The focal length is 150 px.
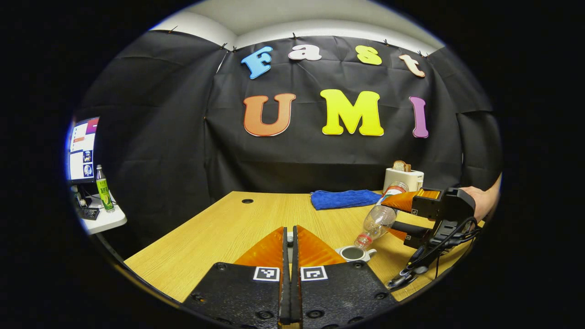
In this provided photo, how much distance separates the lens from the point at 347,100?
694 mm

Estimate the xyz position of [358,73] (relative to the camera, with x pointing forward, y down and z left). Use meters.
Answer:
(0.659, -0.667, -0.419)

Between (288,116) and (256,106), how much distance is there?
222mm

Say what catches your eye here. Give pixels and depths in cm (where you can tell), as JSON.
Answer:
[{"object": "wooden table", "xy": [219, 233], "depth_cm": 33.6}, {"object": "white toaster", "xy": [402, 179]}, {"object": "white teapot", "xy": [352, 252]}, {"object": "teapot lid", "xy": [289, 238]}, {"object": "green bottle", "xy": [103, 190]}, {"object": "monitor", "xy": [82, 151]}]

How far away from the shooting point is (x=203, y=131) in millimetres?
768

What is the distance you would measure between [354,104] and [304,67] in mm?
434

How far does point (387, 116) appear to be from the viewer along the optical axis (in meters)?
0.648

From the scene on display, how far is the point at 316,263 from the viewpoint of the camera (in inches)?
3.12

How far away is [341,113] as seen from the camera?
70.9 centimetres

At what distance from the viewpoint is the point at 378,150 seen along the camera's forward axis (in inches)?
26.83

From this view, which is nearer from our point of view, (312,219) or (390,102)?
(312,219)

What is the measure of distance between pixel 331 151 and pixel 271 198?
40.7 cm

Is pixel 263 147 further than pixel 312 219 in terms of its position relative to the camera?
Yes

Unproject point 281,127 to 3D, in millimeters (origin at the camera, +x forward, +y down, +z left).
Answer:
(769, -244, 55)

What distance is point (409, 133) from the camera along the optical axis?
2.041 feet

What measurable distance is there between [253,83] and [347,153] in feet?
2.542

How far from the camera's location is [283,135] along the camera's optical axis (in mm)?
768

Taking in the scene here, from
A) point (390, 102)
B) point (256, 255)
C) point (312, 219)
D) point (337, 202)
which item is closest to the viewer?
point (256, 255)
